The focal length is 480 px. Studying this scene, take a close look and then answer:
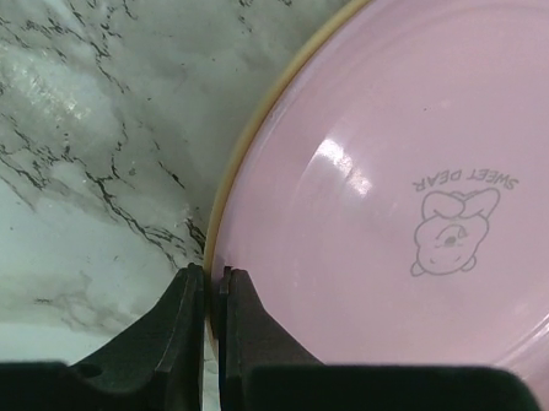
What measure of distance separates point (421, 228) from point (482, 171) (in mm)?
30

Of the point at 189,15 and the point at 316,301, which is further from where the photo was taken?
the point at 316,301

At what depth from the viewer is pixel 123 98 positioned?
0.163m

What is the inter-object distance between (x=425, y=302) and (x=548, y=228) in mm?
58

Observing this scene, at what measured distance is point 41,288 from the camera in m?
0.184

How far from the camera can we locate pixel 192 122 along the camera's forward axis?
6.77 inches

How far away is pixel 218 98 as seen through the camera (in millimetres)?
171

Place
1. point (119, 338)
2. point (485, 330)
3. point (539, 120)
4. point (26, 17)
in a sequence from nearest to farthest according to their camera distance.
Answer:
point (119, 338) < point (26, 17) < point (539, 120) < point (485, 330)

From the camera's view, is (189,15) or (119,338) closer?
(119,338)

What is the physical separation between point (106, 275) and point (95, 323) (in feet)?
0.078

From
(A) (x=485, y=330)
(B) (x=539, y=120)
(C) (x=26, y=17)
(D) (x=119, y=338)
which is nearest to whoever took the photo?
(D) (x=119, y=338)

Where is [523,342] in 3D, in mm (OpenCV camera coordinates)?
(111, 61, 220)

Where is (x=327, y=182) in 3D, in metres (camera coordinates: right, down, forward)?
(0.017, -0.008, 0.163)

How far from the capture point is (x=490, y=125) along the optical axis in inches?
6.85

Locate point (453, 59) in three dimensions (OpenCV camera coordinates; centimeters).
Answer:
(5.6, -4.6, 15.7)

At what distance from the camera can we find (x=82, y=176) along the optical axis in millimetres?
170

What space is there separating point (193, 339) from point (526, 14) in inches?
5.60

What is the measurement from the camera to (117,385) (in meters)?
0.062

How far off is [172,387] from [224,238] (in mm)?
84

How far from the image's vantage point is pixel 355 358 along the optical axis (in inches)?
7.89

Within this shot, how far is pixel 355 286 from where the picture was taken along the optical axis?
0.186 m

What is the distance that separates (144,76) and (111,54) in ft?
0.042

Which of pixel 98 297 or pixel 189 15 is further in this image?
pixel 98 297
